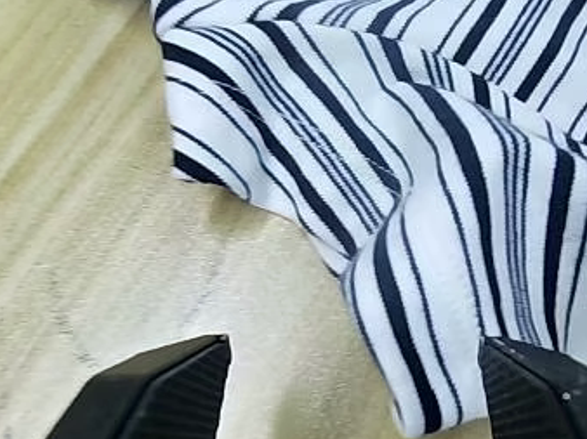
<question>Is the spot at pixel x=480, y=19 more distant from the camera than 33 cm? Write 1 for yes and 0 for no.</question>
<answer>0</answer>
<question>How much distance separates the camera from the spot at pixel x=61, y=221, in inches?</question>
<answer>That's 6 in.</answer>
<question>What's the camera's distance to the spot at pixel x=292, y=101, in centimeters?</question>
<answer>About 14 cm from the camera.</answer>
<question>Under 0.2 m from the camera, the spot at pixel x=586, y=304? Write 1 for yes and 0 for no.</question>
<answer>1</answer>
